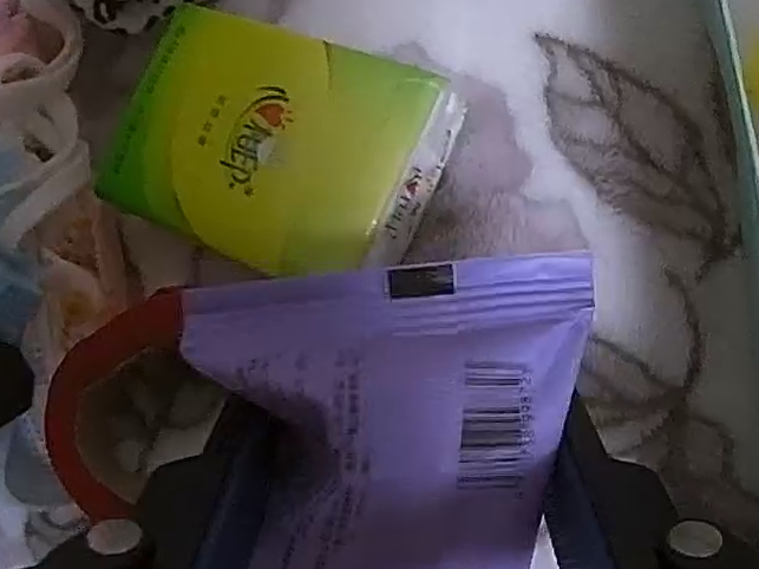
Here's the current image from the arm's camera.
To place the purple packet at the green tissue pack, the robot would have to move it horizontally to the left in the image.
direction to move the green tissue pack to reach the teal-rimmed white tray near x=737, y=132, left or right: right
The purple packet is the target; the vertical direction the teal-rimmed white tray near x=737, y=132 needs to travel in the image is down.
